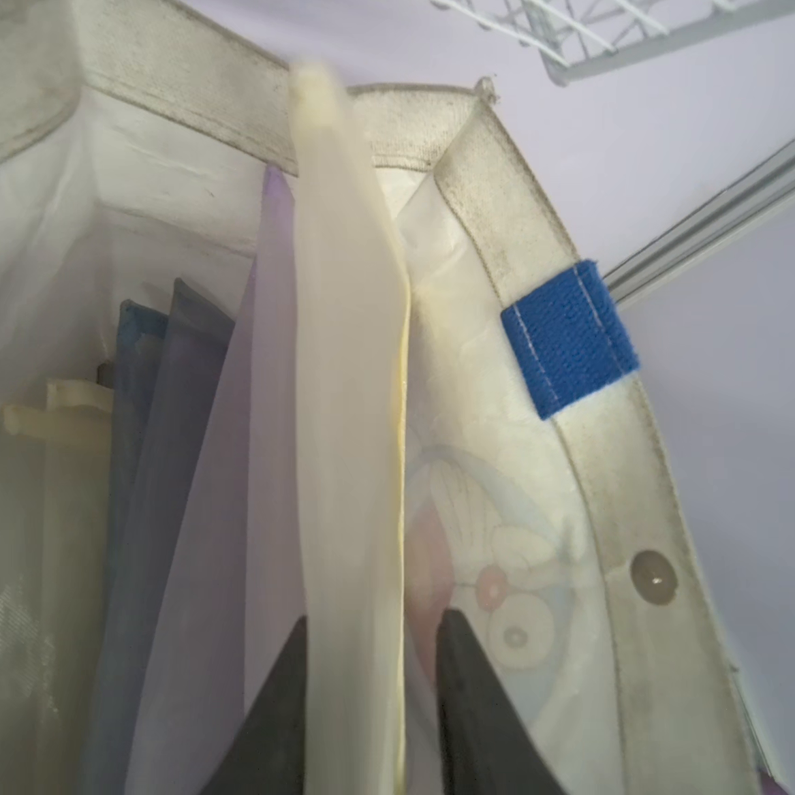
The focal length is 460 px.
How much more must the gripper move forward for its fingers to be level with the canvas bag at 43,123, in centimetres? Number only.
6.1
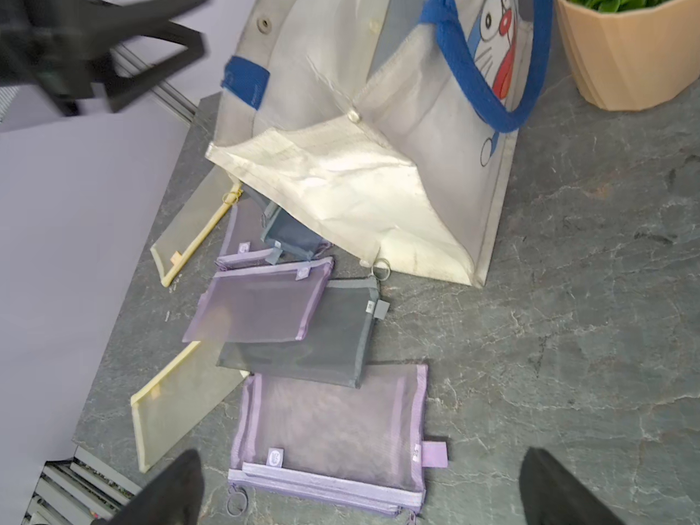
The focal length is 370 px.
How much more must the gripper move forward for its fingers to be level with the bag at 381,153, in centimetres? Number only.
17.3
